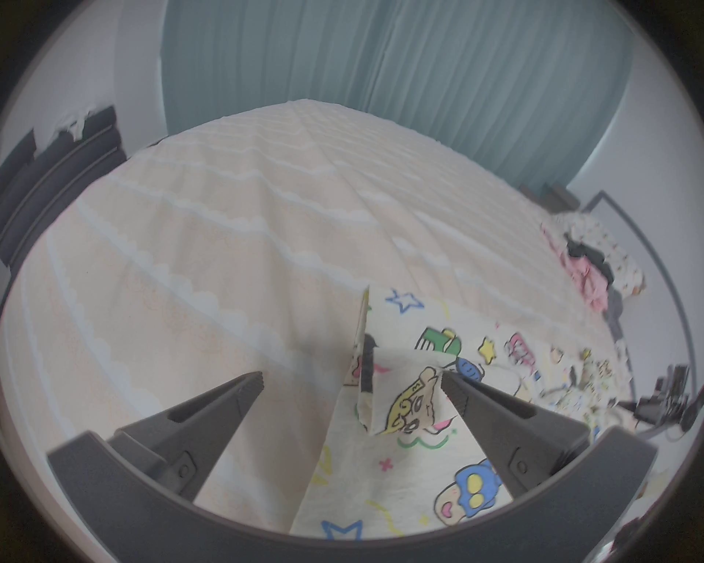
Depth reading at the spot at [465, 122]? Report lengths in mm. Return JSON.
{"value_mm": 850}
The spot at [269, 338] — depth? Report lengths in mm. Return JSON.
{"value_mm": 111}
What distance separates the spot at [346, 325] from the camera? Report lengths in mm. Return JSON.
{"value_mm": 131}
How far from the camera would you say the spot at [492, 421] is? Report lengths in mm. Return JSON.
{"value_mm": 49}
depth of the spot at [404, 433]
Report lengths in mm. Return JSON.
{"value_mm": 89}
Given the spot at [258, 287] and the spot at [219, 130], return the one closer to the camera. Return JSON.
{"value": "spot at [258, 287]"}
